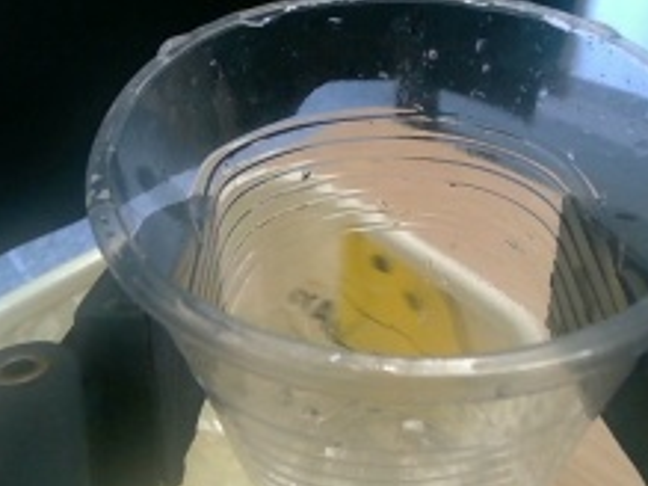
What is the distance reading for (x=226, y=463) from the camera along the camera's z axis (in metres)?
0.335

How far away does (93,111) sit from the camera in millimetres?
1093

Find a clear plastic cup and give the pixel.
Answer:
[418, 268]

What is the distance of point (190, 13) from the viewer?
3.765 ft

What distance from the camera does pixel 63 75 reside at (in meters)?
1.028
